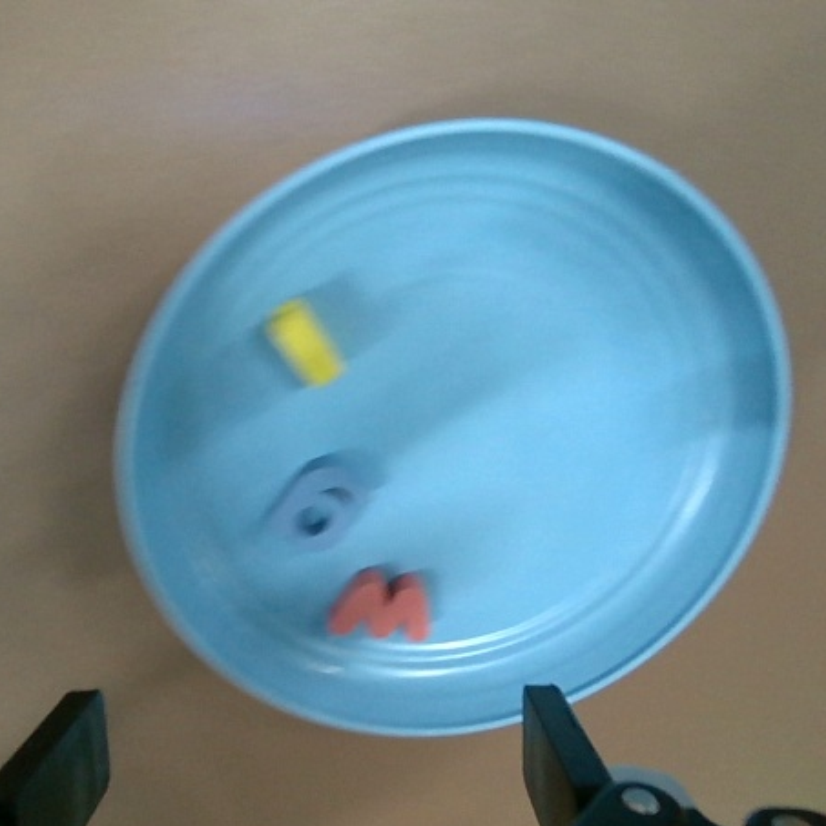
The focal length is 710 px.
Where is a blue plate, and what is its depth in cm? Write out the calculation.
Position in the image: (555, 409)
Endpoints: (130, 542), (775, 310)
Size in pixels = √((775 − 130)² + (542 − 310)²) = 685 px
True size ≈ 19.5 cm
Depth = focal length × true size ÷ size in pixels = 710 × 19.5 ÷ 685 = 20.2 cm
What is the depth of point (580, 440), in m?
0.229
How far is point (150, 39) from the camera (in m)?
0.176
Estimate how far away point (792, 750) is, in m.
0.305
